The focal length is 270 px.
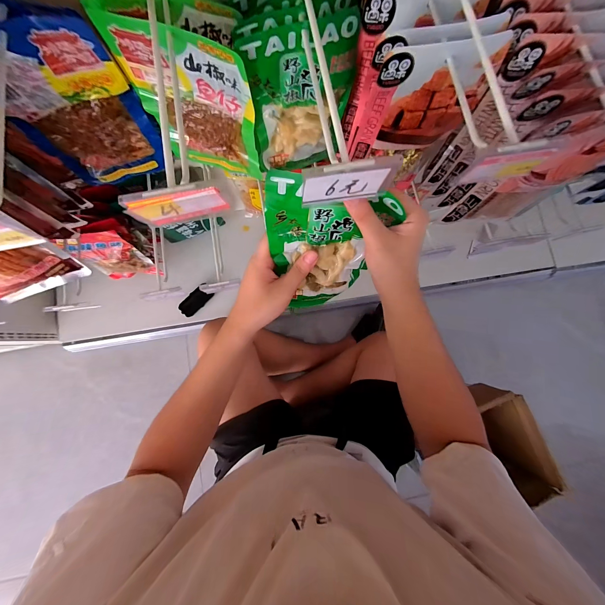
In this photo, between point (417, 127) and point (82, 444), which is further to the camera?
point (82, 444)

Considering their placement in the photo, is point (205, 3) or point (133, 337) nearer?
point (205, 3)

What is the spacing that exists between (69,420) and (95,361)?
224 millimetres

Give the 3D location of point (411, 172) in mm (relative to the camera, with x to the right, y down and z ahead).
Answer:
(198, -236, 487)

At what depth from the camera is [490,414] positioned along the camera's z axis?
71.1cm

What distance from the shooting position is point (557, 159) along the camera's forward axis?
0.339 m

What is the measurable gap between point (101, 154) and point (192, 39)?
26.1cm

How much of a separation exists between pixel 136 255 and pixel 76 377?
24.52 inches

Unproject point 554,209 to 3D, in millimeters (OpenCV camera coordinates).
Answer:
(565, -207, 599)

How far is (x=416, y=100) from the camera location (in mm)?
325

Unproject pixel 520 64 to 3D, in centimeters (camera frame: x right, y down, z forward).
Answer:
(24.7, -27.0, 30.3)

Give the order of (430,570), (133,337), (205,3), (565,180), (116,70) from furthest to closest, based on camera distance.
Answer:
1. (133,337)
2. (565,180)
3. (116,70)
4. (205,3)
5. (430,570)

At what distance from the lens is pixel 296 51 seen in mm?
295

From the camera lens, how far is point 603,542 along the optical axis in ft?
3.695

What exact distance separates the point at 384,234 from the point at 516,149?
0.121 metres

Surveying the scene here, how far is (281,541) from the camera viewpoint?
236mm

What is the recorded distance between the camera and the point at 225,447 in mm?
606

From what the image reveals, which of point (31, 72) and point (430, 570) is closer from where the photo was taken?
point (430, 570)

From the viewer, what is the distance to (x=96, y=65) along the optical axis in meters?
0.325

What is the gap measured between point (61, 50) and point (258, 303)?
362mm

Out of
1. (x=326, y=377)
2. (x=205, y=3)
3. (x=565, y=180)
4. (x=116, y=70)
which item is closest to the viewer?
(x=205, y=3)

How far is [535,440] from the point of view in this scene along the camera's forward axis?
628mm
